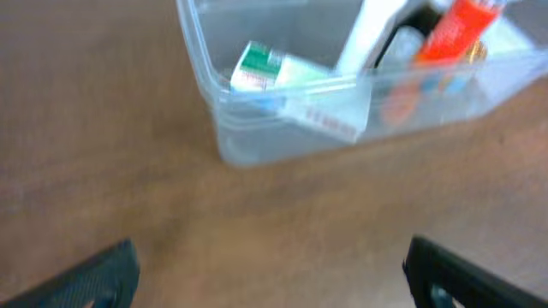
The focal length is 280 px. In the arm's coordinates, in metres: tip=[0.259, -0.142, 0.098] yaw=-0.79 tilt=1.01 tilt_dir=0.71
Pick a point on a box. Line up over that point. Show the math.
Box: pixel (265, 73)
Where the gripper would land: (252, 288)
Error right in the image ≈ 0.000 m
Error up in the image ≈ 0.165 m
Image right, in the arm's axes = (cos(yaw), sin(yaw)) = (cos(-0.79), sin(-0.79)) = (0.704, -0.710)
Image up, in the arm's axes = (-sin(yaw), cos(yaw)) = (0.710, 0.704)
Move = error right × image right + error up × image up = 0.000 × (0.704, -0.710) + 0.165 × (0.710, 0.704) = (0.117, 0.116) m
New position = tip + move = (0.259, -0.142) + (0.117, 0.116) = (0.376, -0.026) m
Length of the move = √(0.117² + 0.116²) = 0.165 m
Already lined up (within 0.02 m)? 0.165 ≥ 0.02, so no
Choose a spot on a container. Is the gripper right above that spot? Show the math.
Container: pixel (257, 141)
Where the gripper would land: (252, 288)
Error right in the image ≈ -0.004 m
Error up in the image ≈ 0.090 m
Image right, in the arm's axes = (cos(yaw), sin(yaw)) = (cos(-0.79), sin(-0.79)) = (0.704, -0.710)
Image up, in the arm's axes = (-sin(yaw), cos(yaw)) = (0.710, 0.704)
Move = error right × image right + error up × image up = -0.004 × (0.704, -0.710) + 0.090 × (0.710, 0.704) = (0.061, 0.066) m
New position = tip + move = (0.259, -0.142) + (0.061, 0.066) = (0.320, -0.076) m
Length of the move = √(0.061² + 0.066²) = 0.090 m
Lined up (within 0.02 m)? 0.090 ≥ 0.02, so no
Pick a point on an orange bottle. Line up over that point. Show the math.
Orange bottle: pixel (454, 30)
Where the gripper would land: (252, 288)
Error right in the image ≈ 0.124 m
Error up in the image ≈ 0.153 m
Image right, in the arm's axes = (cos(yaw), sin(yaw)) = (cos(-0.79), sin(-0.79)) = (0.704, -0.710)
Image up, in the arm's axes = (-sin(yaw), cos(yaw)) = (0.710, 0.704)
Move = error right × image right + error up × image up = 0.124 × (0.704, -0.710) + 0.153 × (0.710, 0.704) = (0.196, 0.020) m
New position = tip + move = (0.259, -0.142) + (0.196, 0.020) = (0.455, -0.122) m
Length of the move = √(0.196² + 0.020²) = 0.197 m
Already lined up (within 0.02 m)? 0.197 ≥ 0.02, so no
